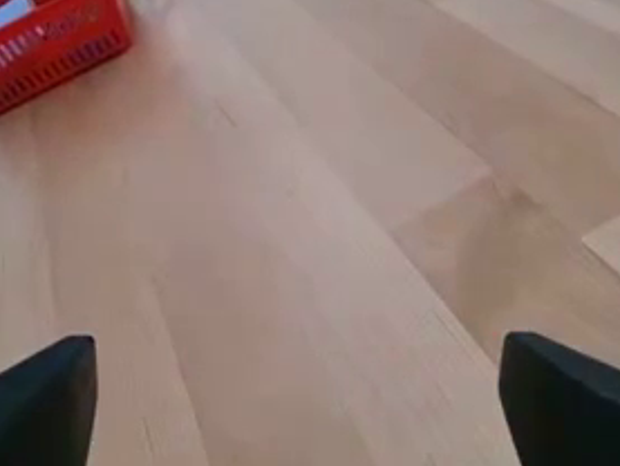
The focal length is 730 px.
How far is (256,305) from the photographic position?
0.28 m

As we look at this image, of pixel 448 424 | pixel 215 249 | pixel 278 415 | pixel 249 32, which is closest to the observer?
pixel 448 424

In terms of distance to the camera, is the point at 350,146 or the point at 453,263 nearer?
the point at 453,263

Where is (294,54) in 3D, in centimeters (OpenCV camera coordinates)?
(-1.0, -10.0, 41.1)

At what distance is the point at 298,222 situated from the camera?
30.6cm

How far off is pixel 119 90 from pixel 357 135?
0.20m

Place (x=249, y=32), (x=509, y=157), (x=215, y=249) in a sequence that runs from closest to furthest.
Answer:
(x=509, y=157), (x=215, y=249), (x=249, y=32)

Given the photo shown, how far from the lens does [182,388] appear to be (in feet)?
0.86

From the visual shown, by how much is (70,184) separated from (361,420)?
0.24 metres

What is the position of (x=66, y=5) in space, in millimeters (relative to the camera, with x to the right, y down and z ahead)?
(-162, -150, 468)

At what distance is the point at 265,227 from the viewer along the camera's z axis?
31.2 centimetres

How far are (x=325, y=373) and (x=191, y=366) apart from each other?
0.06 meters

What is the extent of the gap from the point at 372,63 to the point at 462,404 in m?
0.20

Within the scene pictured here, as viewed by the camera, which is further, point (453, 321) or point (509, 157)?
point (509, 157)

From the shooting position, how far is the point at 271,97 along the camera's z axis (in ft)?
1.27

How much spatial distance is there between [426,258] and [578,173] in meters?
0.06

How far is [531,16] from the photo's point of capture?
35.1 centimetres

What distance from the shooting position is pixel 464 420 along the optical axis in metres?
0.22

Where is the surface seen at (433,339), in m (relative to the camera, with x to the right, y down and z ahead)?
(0.039, 0.035, 0.240)

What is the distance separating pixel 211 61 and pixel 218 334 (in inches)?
8.80

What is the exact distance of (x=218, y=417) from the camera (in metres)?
0.25

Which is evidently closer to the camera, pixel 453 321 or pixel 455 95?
pixel 453 321

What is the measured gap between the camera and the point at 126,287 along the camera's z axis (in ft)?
1.04
